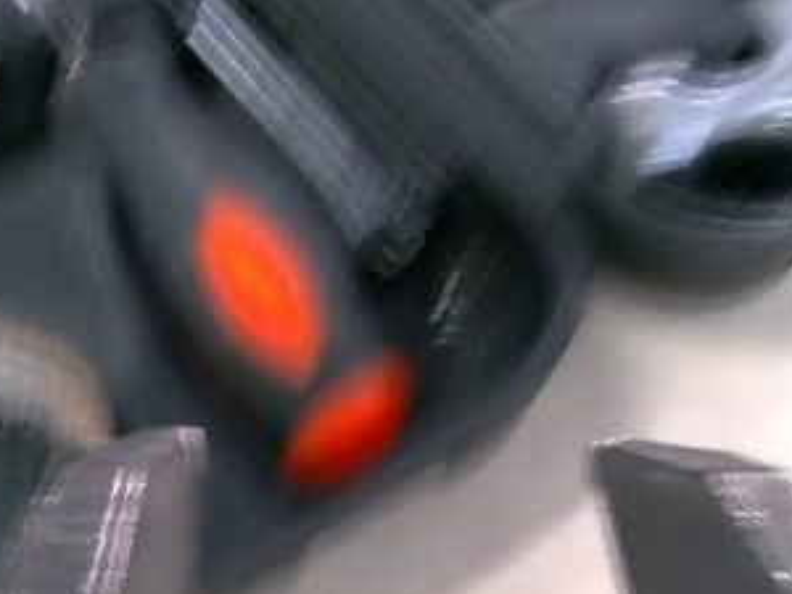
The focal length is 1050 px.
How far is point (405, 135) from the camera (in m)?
0.19
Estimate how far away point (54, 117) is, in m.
0.20
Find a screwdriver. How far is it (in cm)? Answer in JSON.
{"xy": [249, 275], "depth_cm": 17.5}
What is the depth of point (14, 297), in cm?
18.0
